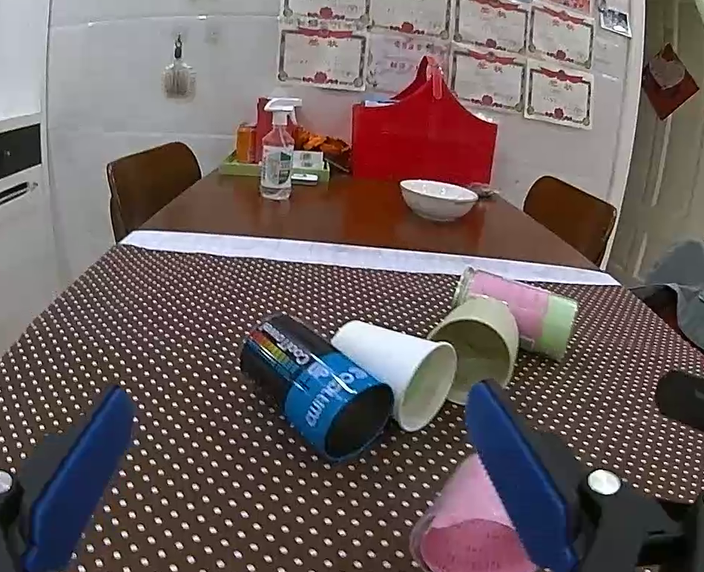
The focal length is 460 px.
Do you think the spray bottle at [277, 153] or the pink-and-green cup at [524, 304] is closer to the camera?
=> the pink-and-green cup
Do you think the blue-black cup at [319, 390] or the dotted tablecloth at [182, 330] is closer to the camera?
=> the blue-black cup
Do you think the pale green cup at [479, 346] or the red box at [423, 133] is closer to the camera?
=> the pale green cup
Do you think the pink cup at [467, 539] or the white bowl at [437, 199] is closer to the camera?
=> the pink cup
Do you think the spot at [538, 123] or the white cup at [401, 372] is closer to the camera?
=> the white cup at [401, 372]
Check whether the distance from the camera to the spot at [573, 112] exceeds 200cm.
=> no
